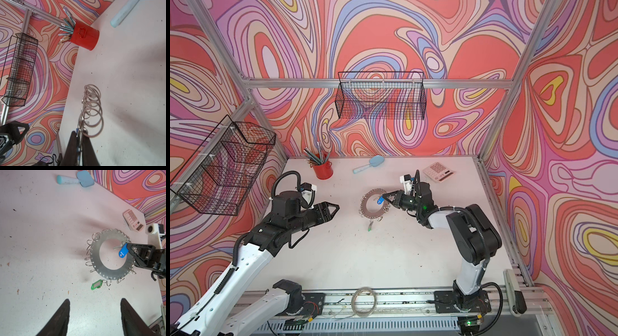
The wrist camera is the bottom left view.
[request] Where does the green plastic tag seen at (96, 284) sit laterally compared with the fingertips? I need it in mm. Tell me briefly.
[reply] Just about 8mm right.
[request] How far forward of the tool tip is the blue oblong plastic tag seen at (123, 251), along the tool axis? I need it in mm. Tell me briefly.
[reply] Around 191mm to go.
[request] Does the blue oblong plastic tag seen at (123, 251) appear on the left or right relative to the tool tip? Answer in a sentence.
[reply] I'd say right.
